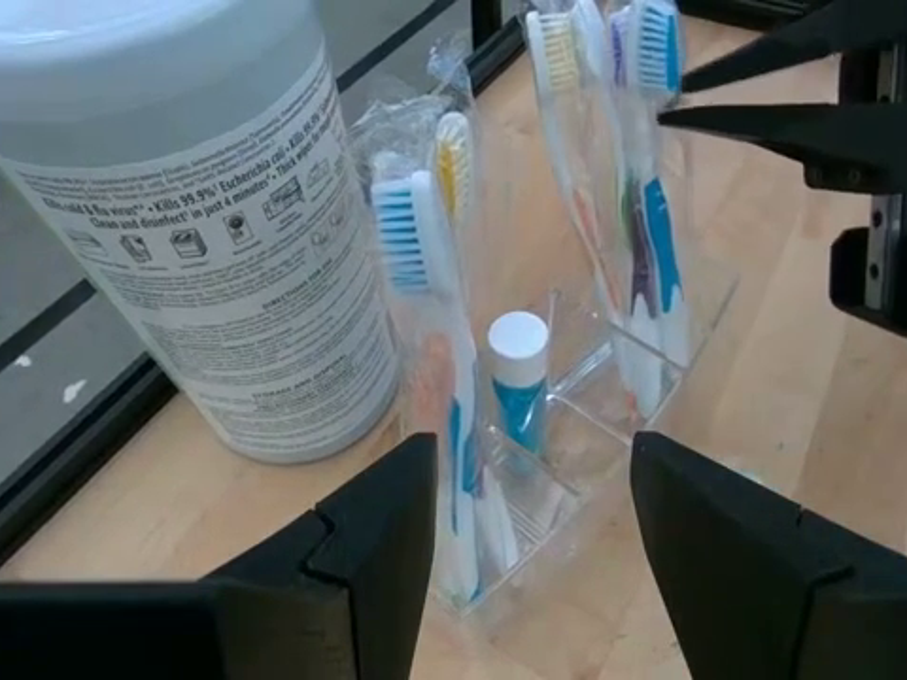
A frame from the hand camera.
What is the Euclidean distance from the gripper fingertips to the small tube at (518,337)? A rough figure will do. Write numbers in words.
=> five inches
